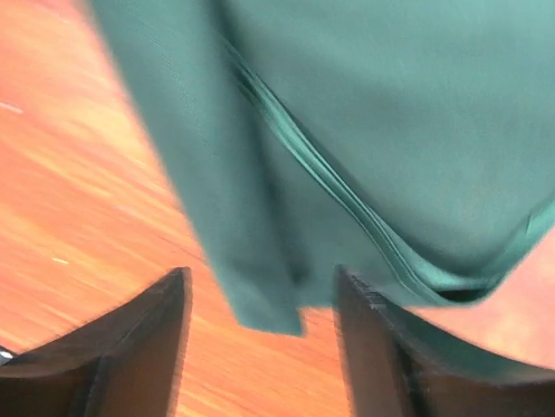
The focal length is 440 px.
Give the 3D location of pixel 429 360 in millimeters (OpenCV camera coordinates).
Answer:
(25, 25, 73)

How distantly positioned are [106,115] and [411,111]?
121 millimetres

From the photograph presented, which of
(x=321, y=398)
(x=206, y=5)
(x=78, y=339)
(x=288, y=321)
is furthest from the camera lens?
(x=321, y=398)

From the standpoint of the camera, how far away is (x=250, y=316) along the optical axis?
219 mm

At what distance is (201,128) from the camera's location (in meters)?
0.178

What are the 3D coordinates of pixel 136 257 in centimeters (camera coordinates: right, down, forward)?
(-6.9, 2.4, 21.3)

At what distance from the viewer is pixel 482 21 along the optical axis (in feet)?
0.482

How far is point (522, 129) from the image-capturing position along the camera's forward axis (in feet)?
0.524

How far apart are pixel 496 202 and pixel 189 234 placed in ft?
0.427

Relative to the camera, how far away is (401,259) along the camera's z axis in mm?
189

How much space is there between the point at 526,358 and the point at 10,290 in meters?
0.268

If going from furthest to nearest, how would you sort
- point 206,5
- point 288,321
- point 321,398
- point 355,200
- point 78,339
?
point 321,398 > point 288,321 > point 355,200 > point 206,5 > point 78,339

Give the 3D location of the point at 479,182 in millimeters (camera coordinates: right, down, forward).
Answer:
(78, -10, 171)

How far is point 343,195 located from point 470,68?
0.064 metres

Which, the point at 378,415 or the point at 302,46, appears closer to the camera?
the point at 378,415

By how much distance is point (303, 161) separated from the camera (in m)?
0.178

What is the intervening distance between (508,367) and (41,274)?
22.8 centimetres

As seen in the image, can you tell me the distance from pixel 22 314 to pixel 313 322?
0.167 meters

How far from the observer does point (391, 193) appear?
0.178m

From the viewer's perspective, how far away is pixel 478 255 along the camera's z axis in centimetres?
18.3

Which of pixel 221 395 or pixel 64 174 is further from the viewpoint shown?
pixel 221 395

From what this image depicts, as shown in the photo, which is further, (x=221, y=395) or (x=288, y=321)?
(x=221, y=395)

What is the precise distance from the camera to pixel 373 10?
0.150 m
